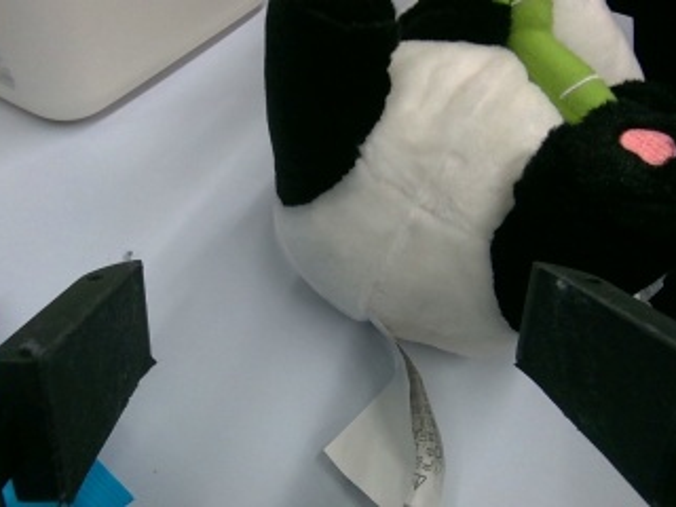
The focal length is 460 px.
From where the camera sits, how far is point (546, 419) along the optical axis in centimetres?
20.9

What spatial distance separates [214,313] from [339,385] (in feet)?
0.221

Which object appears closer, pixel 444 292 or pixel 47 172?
pixel 444 292

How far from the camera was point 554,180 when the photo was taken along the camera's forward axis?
0.442 ft

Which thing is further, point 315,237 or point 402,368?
point 402,368

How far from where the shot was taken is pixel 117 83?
28.0cm

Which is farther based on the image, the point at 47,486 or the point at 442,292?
the point at 442,292

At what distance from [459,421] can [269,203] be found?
149mm

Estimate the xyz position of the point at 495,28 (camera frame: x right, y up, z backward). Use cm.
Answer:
(5.9, 8.5, -17.8)

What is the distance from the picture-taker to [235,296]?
0.223 m

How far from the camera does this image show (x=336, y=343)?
0.709ft

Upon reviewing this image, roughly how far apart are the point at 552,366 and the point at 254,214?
192 mm

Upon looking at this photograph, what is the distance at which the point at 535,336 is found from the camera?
94 millimetres

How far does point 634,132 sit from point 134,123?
0.269 meters

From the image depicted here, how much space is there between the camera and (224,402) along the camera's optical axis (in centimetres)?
19.1

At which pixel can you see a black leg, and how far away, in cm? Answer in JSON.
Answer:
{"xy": [322, 96], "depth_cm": 15.4}

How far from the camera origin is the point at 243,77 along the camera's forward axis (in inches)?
13.09

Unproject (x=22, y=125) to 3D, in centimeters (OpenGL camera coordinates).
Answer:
(-20.1, 8.1, -27.2)
